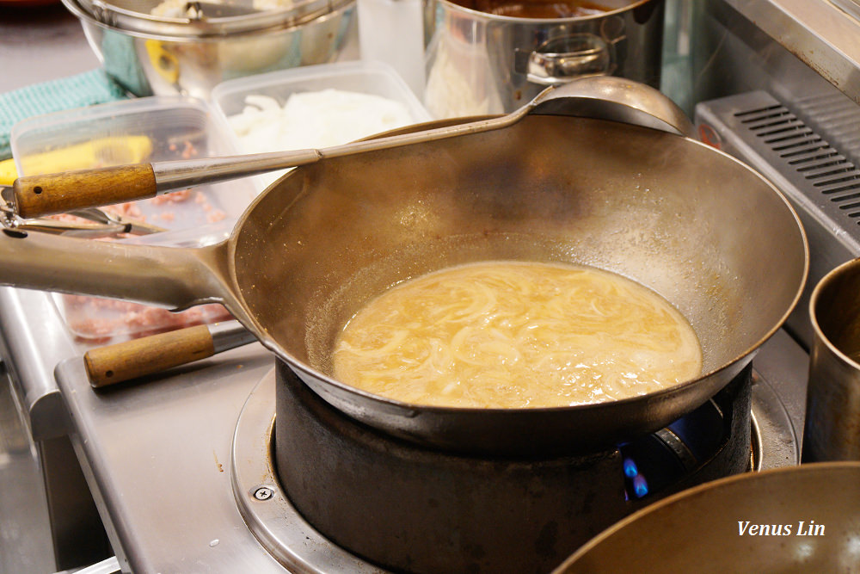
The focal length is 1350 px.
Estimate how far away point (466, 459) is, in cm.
65.8
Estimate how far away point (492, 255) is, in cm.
87.1
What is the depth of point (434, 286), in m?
0.849
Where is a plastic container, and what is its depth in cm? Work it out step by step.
Pixel: (163, 212)
Endpoints: (124, 101), (162, 330)
Apparent size = √((162 − 124)² + (330 − 101)²) = 232 px
Physical size ≈ 18.0 cm
Depth = focal length × physical size ÷ apparent size = 1350 × 18.0 ÷ 232 = 104.7 cm
